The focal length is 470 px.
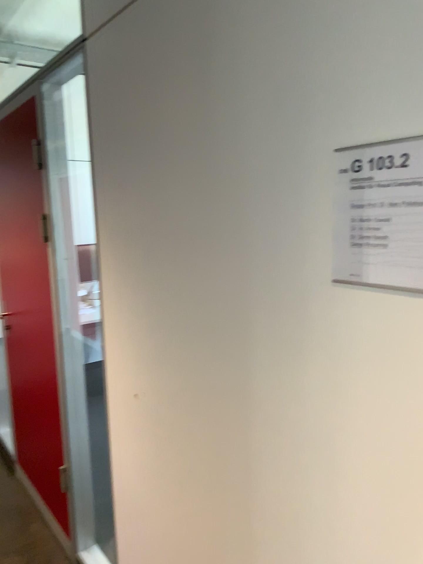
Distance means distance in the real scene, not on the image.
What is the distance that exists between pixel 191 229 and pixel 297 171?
0.35 metres

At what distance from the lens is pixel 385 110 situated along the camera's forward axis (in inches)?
26.3

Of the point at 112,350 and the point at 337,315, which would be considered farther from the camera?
the point at 112,350

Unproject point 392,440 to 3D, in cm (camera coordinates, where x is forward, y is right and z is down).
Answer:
(72, 28, 25)

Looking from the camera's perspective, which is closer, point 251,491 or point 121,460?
point 251,491

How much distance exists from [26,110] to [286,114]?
171 centimetres

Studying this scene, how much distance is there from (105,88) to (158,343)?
76 centimetres

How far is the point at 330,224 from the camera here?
0.77 m

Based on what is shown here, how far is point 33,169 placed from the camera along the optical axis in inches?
85.0

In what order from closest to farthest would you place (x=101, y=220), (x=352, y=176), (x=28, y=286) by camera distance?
(x=352, y=176)
(x=101, y=220)
(x=28, y=286)

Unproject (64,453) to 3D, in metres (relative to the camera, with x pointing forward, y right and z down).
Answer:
(2.11, -0.66, 0.81)

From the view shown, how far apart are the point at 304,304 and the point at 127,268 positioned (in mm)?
689

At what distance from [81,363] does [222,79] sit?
1.47 metres

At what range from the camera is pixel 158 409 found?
133 cm

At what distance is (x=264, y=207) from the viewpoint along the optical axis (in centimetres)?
89

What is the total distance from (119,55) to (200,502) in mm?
1217

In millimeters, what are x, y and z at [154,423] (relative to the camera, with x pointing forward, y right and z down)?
(1361, -164, 429)

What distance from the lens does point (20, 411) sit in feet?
8.96

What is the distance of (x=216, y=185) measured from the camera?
3.29 feet

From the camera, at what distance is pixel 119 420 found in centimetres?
157

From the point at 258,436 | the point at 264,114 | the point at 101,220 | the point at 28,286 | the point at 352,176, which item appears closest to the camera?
the point at 352,176

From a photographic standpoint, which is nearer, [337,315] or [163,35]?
[337,315]

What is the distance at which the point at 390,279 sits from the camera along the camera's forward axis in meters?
0.69
